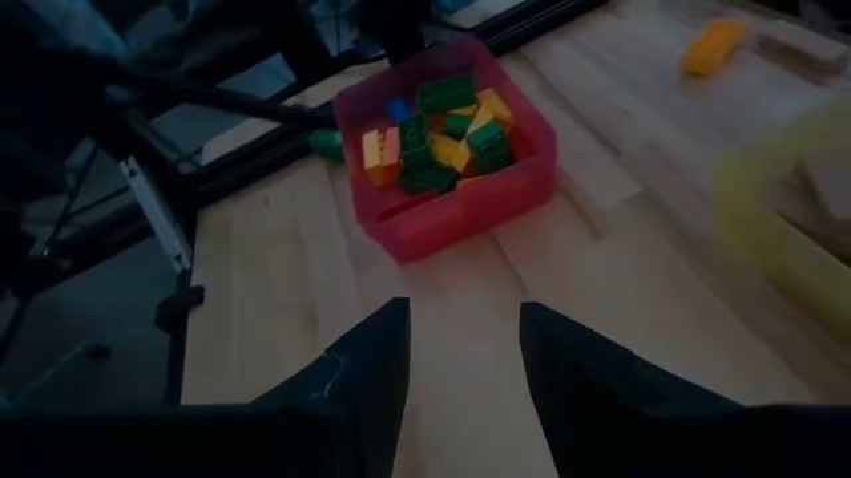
Relative to my fingers, the yellow tray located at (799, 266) is on my right.
The yellow tray lies ahead of the gripper tips, along the gripper axis, by 14cm.
Seen from the wrist camera, the green brick located at (444, 94) sits off the gripper axis vertically, at 4cm up.
